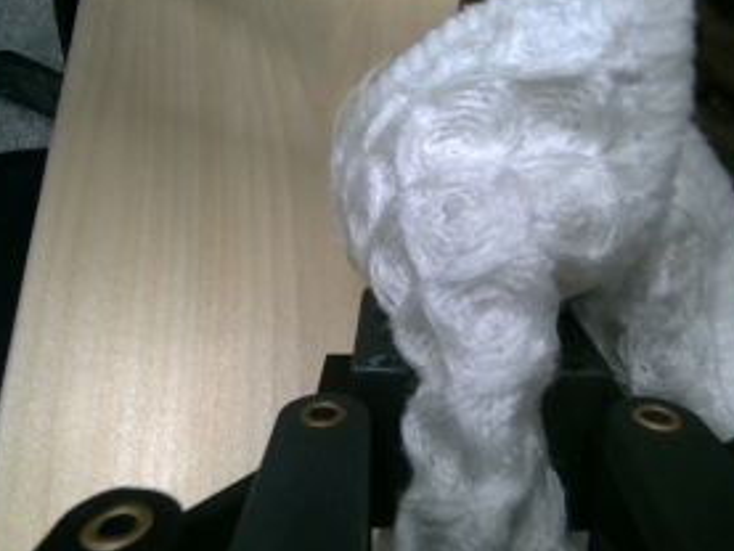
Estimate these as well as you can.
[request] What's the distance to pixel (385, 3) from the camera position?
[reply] The camera is 0.186 m from pixel (385, 3).
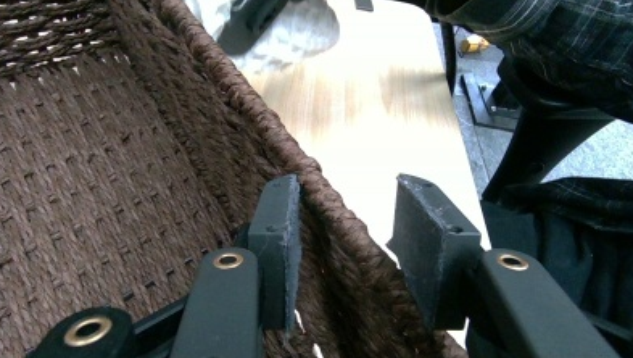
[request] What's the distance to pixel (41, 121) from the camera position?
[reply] The camera is 0.236 m from pixel (41, 121).
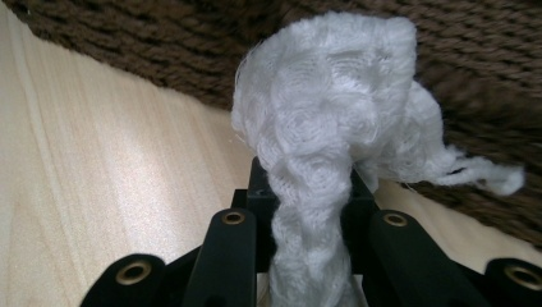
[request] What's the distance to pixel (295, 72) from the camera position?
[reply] The camera is 0.067 m from pixel (295, 72).
